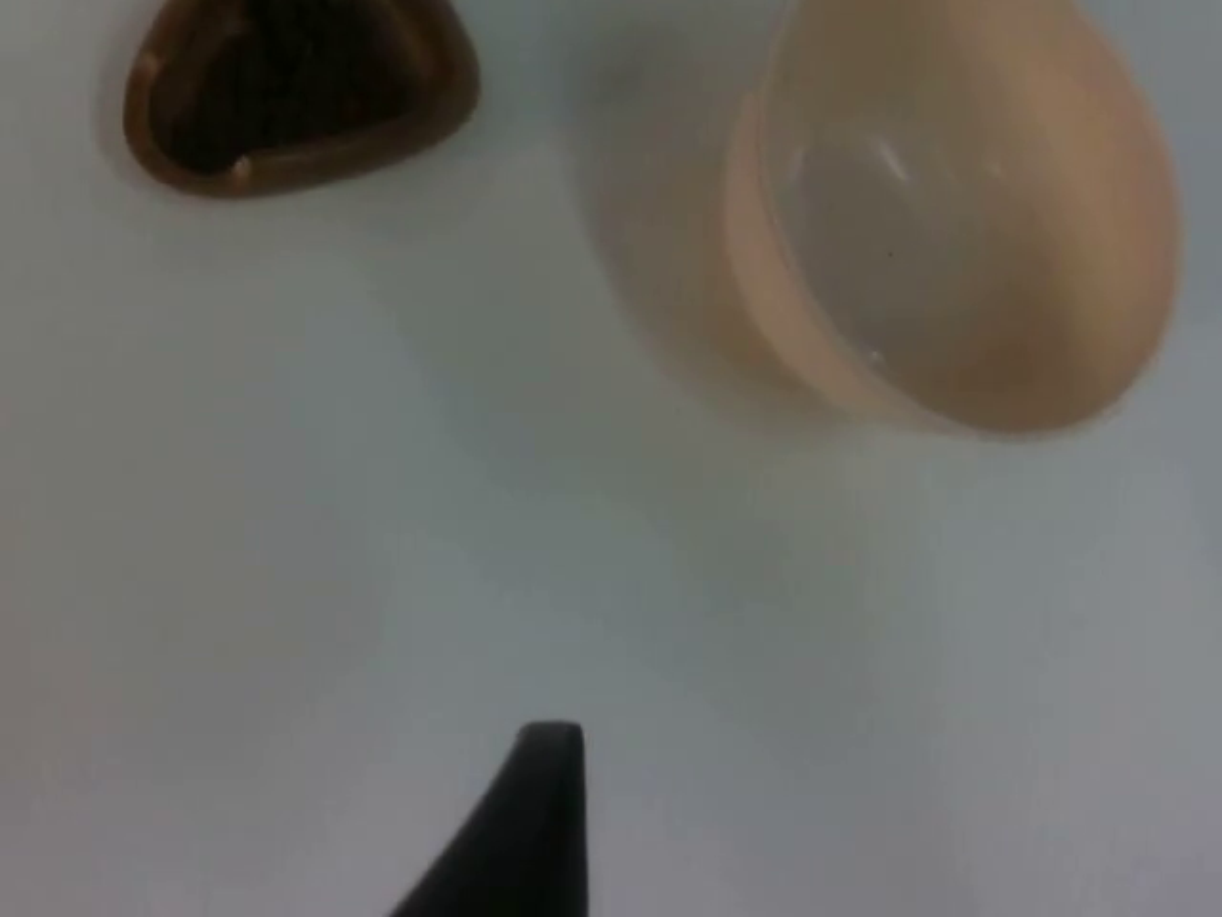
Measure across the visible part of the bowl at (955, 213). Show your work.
Physical size ≈ 13.8 cm
Opposite edges: (722, 216), (1179, 216)
Apparent size = 1179 − 722 = 457 px
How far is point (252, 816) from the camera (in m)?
0.29
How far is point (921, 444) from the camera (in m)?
0.39
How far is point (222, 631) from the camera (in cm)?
29.8
